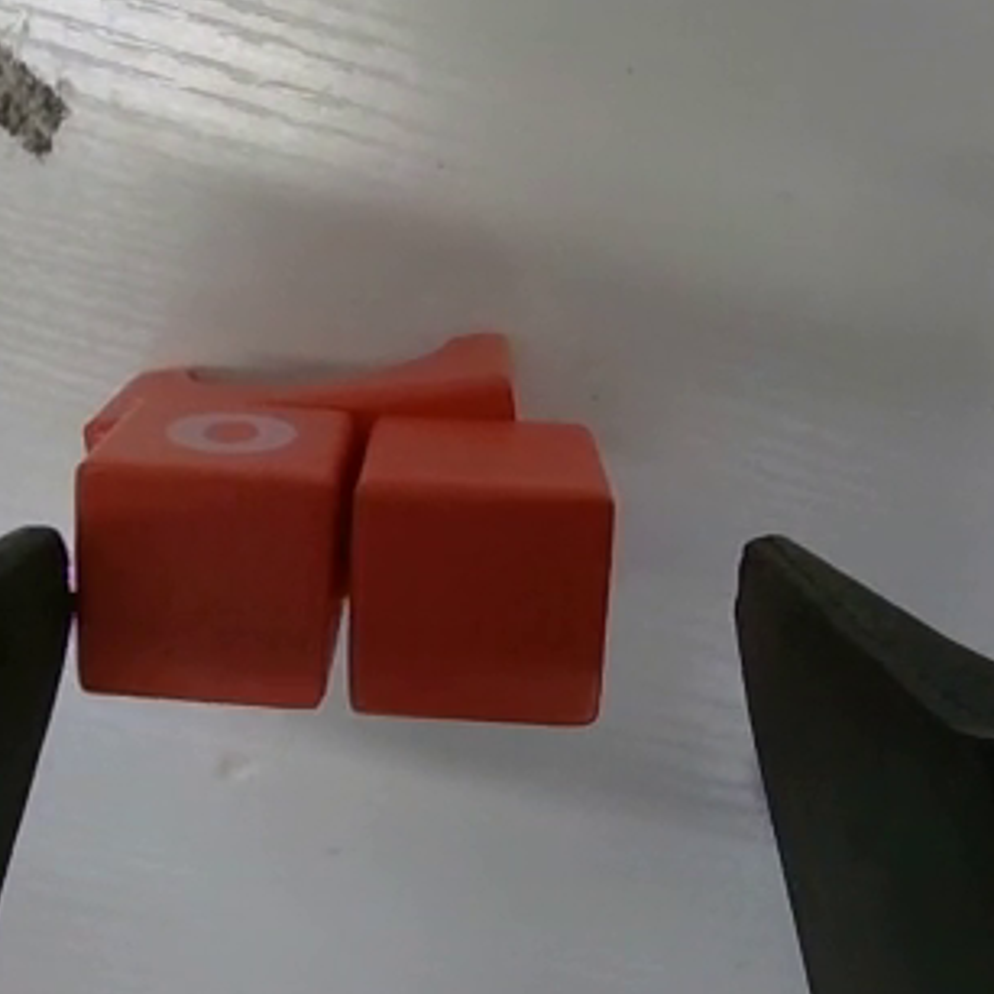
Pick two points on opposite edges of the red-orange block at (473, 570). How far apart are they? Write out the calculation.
Physical span ≈ 2.9 cm
Endpoints: (350, 566), (605, 576)
Span in the image = √((605 - 350)² + (576 - 566)²) = 255 px
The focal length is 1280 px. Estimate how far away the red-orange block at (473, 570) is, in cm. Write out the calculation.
Depth = focal length · physical span / span in the image = 1280 · 2.9 / 255 = 14.6 cm
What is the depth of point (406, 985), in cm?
23.2
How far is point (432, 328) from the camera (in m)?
0.199
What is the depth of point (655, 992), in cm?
23.2
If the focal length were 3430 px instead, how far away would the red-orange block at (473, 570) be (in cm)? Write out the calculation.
Depth = focal length · physical span / span in the image = 3430 · 2.9 / 255 = 39.0 cm
